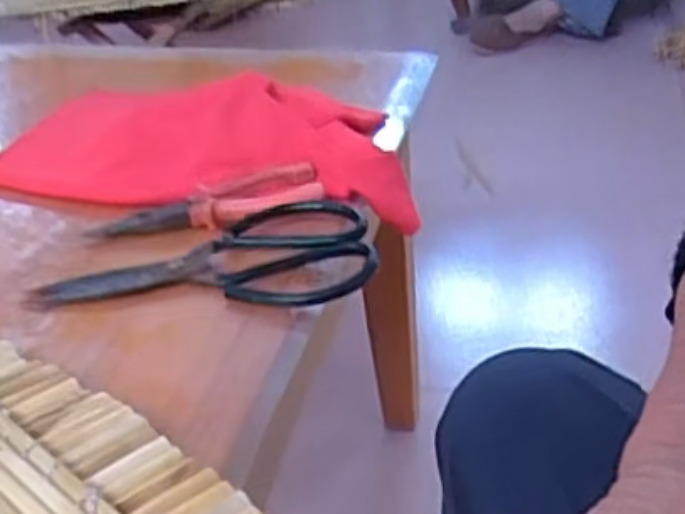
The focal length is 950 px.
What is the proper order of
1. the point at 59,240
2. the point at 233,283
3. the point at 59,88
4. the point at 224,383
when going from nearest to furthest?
the point at 224,383, the point at 233,283, the point at 59,240, the point at 59,88

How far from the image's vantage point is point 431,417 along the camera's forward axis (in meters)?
1.10

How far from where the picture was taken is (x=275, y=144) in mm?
666

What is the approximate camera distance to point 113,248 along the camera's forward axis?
0.61m

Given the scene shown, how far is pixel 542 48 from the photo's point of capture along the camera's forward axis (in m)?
1.92

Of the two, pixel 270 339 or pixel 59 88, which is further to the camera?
pixel 59 88

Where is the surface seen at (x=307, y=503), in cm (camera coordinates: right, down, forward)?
(-3.5, 25.4, 100.1)

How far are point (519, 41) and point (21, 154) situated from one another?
1.43 m

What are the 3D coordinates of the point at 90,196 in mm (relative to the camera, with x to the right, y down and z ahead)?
(-174, -43, 673)

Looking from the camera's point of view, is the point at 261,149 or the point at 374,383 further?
the point at 374,383

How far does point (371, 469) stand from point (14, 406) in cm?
64.8

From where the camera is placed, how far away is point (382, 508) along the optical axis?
1024 millimetres

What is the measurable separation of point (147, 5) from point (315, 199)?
1.19m

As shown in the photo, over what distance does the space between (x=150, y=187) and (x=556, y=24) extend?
145.7 centimetres

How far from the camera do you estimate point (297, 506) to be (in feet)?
3.26

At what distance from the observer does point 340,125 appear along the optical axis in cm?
69.6

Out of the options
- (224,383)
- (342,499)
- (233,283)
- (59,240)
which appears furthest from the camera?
(342,499)

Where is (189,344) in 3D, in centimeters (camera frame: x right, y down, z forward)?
(-8.1, 4.6, 51.7)

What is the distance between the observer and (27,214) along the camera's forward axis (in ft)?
2.15

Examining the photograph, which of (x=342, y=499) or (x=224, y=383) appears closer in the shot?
(x=224, y=383)

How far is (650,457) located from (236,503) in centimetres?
19.5

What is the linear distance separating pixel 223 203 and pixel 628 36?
1.64m

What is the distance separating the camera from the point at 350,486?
102.6 cm
